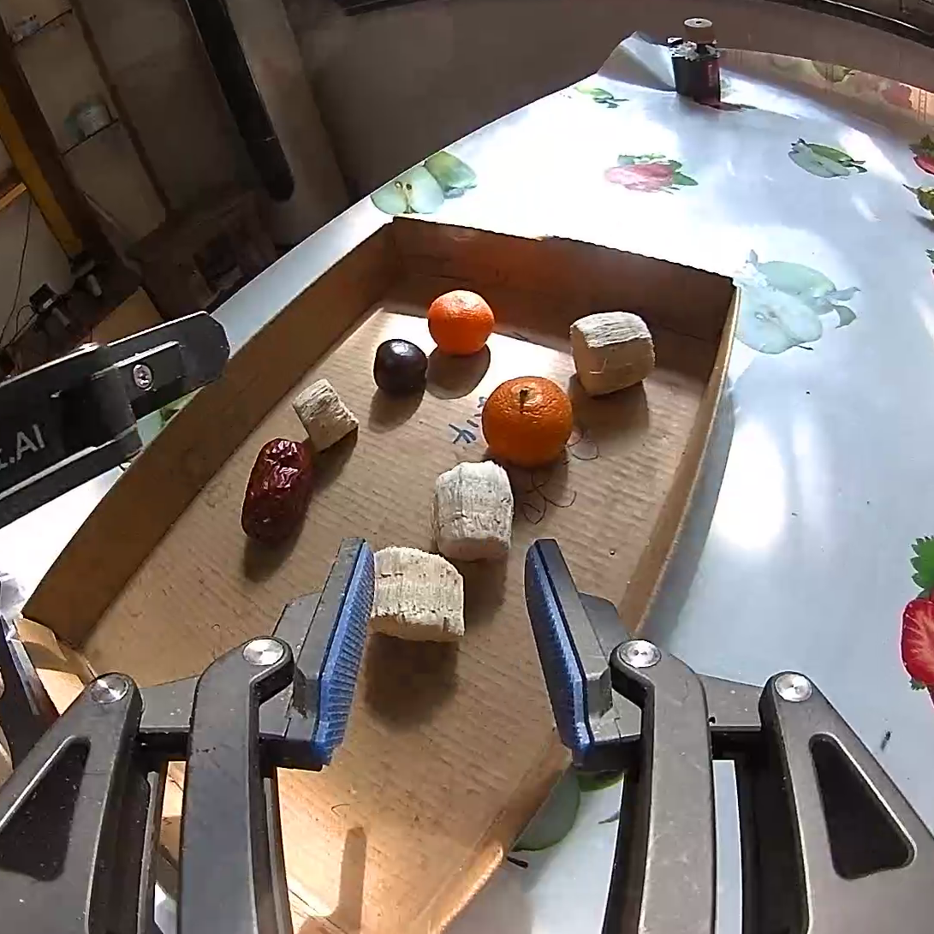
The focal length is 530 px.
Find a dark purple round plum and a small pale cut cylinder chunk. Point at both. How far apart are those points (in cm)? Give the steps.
Dark purple round plum: at (400, 365), depth: about 23.7 cm
Small pale cut cylinder chunk: at (325, 413), depth: about 21.8 cm
Gap across the image: about 3.7 cm
Depth gap = 23.7 - 21.8 = 1.9 cm
Straight-line distance = sqrt(gap across the image^2 + depth gap^2) = sqrt(3.7^2 + 1.9^2) = 4.2 cm
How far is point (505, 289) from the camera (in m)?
0.281
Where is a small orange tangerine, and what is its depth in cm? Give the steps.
Position in the image: (460, 322)
Opposite edges: (453, 358), (466, 290)
Apparent span = sqrt((466 - 453)^2 + (358 - 290)^2) = 69 px
Actual span: about 3.2 cm
Distance = focal length * actual span / apparent span = 530 * 3.2 / 69 = 24.6 cm
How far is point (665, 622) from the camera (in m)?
0.157
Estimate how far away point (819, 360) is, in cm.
20.9
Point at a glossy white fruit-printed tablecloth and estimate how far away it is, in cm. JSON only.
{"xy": [839, 425], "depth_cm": 18.5}
